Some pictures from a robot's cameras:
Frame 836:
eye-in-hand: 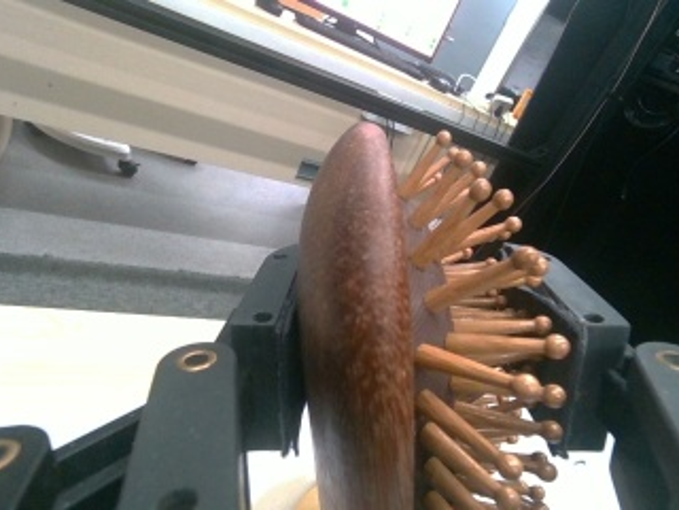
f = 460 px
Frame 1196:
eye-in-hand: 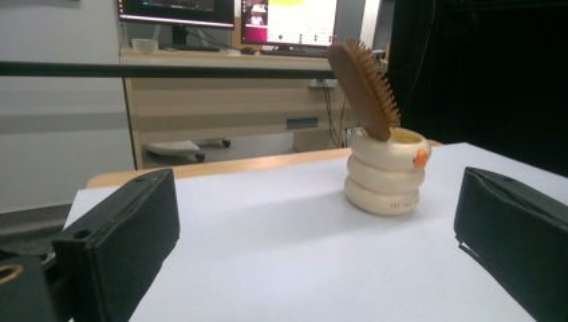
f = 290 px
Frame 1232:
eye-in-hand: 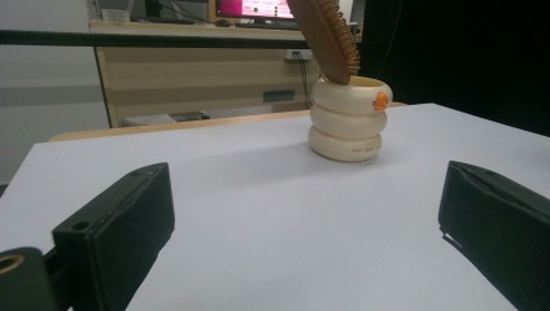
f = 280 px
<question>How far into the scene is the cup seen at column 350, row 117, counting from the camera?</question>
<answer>approximately 34.5 cm</answer>
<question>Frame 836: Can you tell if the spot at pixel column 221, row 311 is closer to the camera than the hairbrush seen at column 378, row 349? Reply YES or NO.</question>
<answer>NO</answer>
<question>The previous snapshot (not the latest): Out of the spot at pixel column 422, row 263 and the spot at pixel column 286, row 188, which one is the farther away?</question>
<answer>the spot at pixel column 286, row 188</answer>
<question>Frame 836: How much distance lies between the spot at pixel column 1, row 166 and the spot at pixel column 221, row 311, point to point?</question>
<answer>approximately 83.2 cm</answer>
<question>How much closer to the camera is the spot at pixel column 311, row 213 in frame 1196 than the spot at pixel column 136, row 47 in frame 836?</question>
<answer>69.9 cm</answer>
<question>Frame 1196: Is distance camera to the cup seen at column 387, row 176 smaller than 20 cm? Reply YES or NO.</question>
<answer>NO</answer>
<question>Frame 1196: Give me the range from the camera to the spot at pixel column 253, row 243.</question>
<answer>approximately 31.1 cm</answer>
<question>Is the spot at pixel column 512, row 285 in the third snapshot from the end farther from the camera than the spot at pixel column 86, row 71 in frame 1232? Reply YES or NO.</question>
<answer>NO</answer>
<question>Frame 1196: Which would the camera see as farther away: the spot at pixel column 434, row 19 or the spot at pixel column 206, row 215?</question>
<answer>the spot at pixel column 434, row 19</answer>
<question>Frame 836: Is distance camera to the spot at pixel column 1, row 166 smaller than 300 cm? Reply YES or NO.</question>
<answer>YES</answer>
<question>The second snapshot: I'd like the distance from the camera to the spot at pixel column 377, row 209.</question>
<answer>approximately 37.3 cm</answer>
